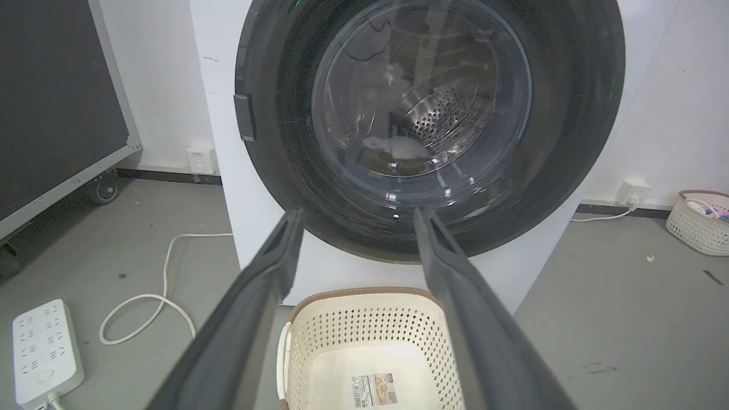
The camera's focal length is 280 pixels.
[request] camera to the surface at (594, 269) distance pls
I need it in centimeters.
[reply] about 84.3 centimetres
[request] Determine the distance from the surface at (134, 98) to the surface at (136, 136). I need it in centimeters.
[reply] about 14.5 centimetres
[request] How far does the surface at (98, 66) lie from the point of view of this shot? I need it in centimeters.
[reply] about 83.5 centimetres
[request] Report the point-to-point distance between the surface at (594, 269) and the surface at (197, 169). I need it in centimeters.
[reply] about 143.3 centimetres
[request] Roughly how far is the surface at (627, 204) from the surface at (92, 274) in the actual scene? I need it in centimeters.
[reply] about 180.8 centimetres
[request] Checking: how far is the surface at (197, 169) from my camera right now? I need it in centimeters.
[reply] about 108.2 centimetres
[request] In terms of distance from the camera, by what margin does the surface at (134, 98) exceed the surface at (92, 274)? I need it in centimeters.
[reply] about 24.5 centimetres
